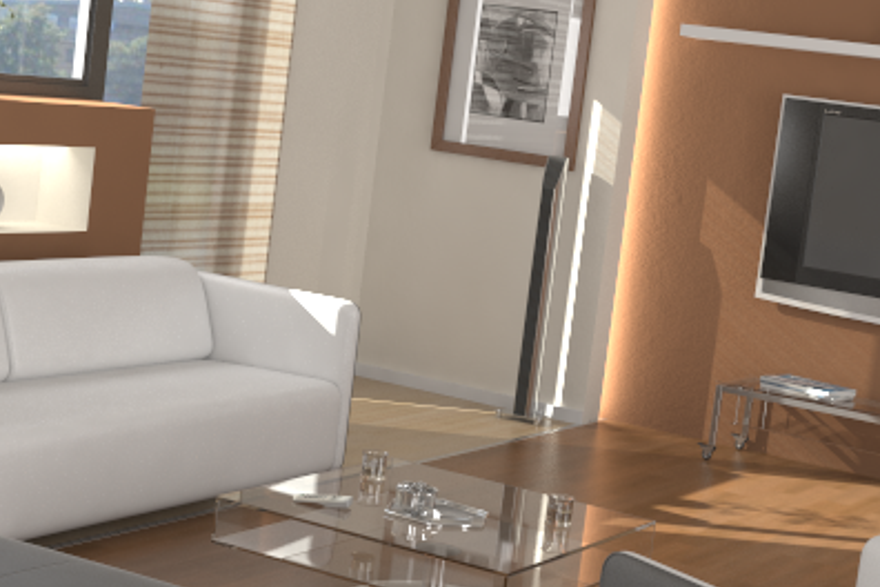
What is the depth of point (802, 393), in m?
8.23
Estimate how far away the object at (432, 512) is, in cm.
539.9
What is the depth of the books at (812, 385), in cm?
823.2
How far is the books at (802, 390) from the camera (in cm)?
823.3
